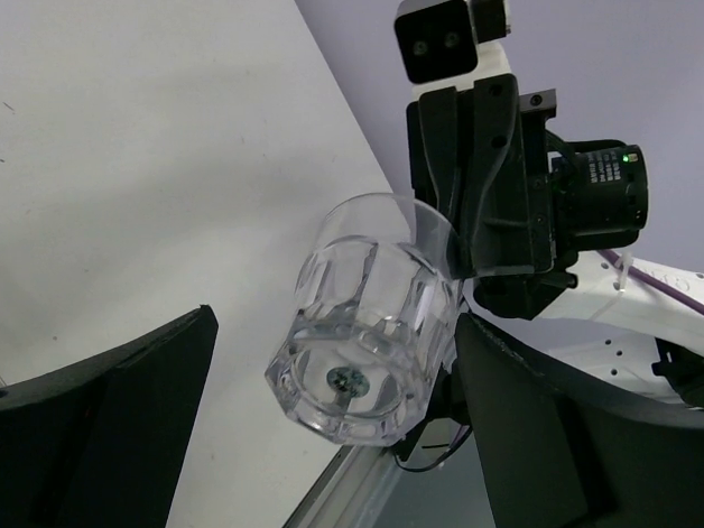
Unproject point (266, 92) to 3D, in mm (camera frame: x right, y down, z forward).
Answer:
(-126, -251, 642)

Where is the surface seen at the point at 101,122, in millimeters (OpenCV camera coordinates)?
(-253, -143, 440)

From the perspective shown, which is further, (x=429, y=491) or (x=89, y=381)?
(x=429, y=491)

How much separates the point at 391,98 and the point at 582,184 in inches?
23.33

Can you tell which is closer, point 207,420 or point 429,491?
point 207,420

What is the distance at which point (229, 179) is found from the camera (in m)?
0.540

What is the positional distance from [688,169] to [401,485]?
1.984 feet

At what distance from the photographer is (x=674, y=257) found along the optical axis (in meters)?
0.668

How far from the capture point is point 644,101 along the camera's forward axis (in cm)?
61.7

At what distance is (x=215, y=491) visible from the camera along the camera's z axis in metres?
0.414

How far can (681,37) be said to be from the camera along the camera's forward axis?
0.571 metres

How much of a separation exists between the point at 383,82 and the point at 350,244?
73.2 cm

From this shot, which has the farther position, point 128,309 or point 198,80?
point 198,80

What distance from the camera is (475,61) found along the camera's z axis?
0.240 metres

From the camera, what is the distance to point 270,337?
20.29 inches

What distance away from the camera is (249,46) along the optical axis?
0.643 metres

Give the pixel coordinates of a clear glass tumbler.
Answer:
(364, 332)

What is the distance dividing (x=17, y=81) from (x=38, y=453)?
0.458 metres
